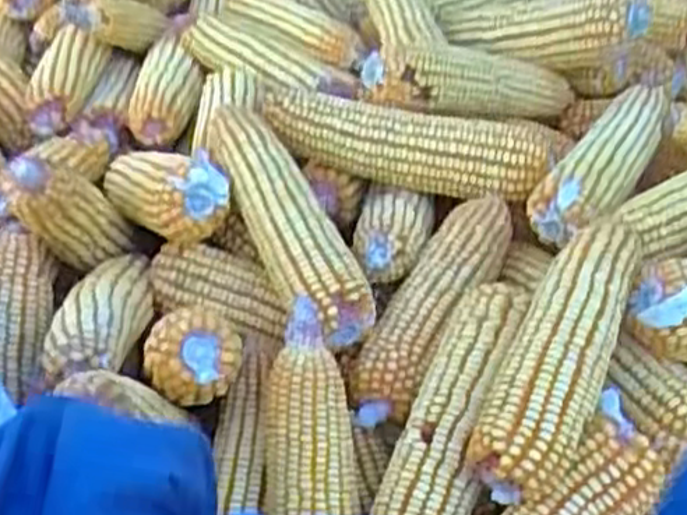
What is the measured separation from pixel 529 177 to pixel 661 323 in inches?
7.22

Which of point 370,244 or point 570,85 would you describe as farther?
point 570,85

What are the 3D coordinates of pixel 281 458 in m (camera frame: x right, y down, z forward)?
(-0.036, 0.118, 0.572)

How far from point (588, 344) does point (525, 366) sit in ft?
0.128

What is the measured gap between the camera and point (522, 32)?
795 millimetres

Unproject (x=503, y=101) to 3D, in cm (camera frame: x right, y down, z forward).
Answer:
(12.5, -12.2, 76.0)

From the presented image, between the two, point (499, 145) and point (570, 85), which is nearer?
point (499, 145)

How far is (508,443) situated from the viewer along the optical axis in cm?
49.9

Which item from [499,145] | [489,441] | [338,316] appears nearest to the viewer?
[489,441]

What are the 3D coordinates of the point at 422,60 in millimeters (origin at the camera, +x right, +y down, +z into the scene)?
(57, -142, 707)

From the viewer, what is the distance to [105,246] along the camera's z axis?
2.401 feet

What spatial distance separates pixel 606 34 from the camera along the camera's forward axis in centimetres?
72.3

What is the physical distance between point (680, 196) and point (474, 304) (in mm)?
170

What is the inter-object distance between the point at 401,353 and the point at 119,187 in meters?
0.265

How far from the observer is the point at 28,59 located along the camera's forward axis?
0.982 m

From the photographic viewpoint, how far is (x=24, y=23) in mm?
974

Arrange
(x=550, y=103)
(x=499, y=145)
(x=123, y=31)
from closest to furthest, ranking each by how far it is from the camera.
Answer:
(x=499, y=145), (x=550, y=103), (x=123, y=31)

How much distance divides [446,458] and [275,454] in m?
0.105

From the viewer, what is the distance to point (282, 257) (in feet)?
2.108

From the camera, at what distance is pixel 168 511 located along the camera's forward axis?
313mm

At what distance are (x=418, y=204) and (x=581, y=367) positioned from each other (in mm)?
229

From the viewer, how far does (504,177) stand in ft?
2.302

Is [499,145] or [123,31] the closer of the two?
[499,145]
